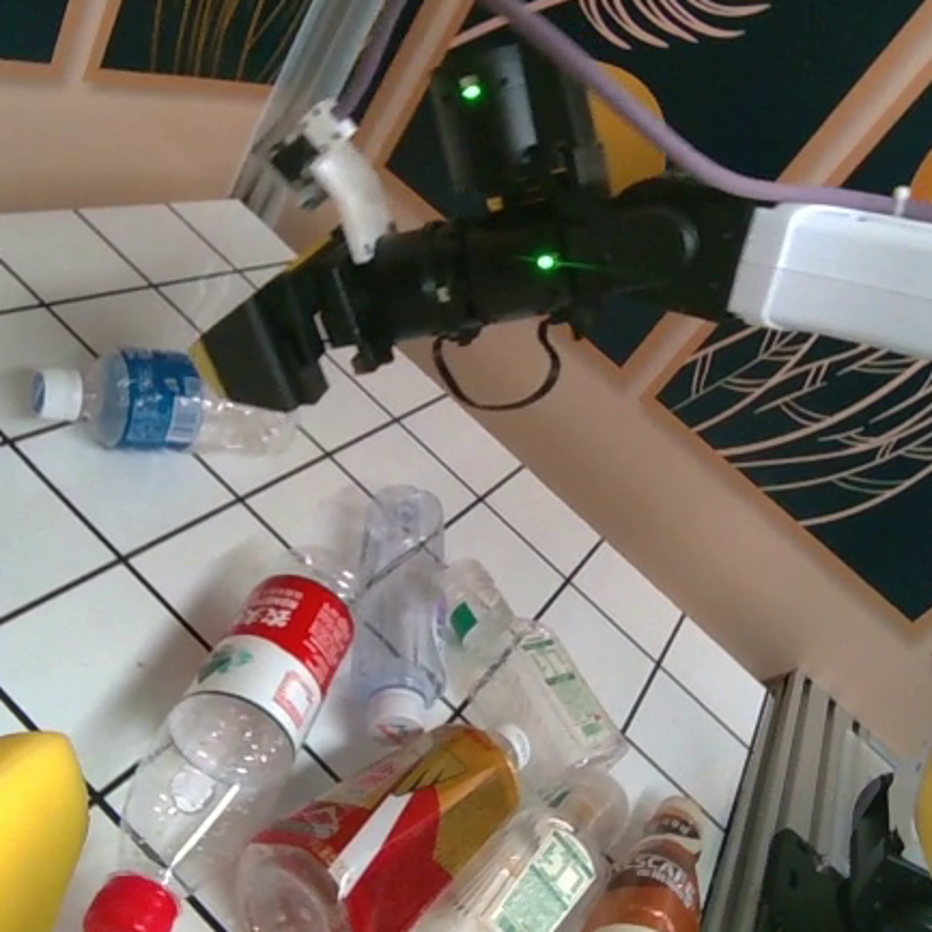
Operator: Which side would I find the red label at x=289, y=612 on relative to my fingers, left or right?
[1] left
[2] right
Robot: [1]
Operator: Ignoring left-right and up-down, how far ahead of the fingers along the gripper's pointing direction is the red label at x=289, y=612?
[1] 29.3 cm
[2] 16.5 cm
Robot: [1]
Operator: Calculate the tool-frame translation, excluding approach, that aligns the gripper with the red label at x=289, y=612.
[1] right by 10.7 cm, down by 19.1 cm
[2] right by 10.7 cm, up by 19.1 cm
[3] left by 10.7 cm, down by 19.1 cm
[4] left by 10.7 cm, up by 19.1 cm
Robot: [3]
